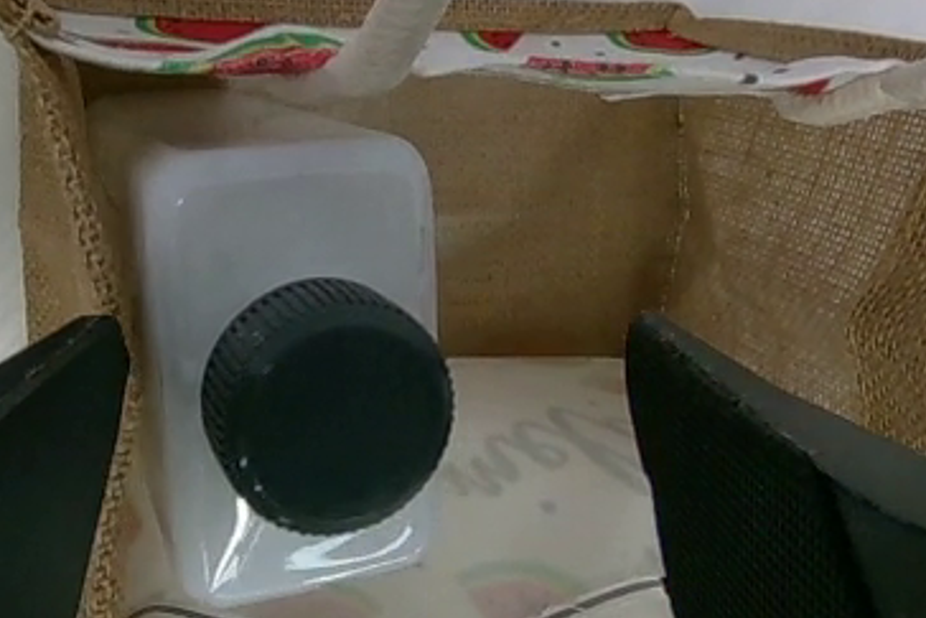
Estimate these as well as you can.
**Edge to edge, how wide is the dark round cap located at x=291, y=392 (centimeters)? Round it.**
3 centimeters

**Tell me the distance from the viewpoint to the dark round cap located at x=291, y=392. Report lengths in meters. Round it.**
0.14 meters

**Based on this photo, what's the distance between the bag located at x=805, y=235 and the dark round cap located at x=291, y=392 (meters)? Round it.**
0.17 meters

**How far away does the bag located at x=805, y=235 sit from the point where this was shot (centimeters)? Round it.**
25 centimeters

